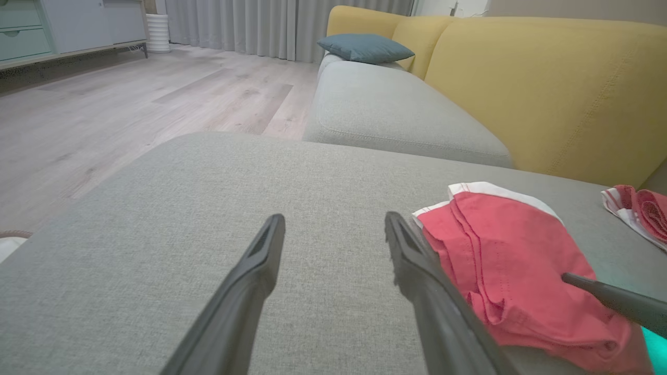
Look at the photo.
Query: What distance separates the garment at (510, 260) from the camera (m)? Answer in a sentence.
Result: The distance from the camera to the garment at (510, 260) is 0.20 m.
Query: how far apart the point at (275, 13) and the garment at (510, 260)
Use m. Answer in a sentence.
Result: The 3D distance between the point at (275, 13) and the garment at (510, 260) comes to 3.83 m.
Query: Measure the blue pillow at (365, 48) to the point at (457, 190), straight line. Use m. Answer in a sentence.
Result: The actual distance between the blue pillow at (365, 48) and the point at (457, 190) is close to 1.56 m.
Query: How much distance separates the camera from the blue pillow at (365, 48) (m)? Answer in a sentence.
Result: The blue pillow at (365, 48) is at a depth of 1.53 m.
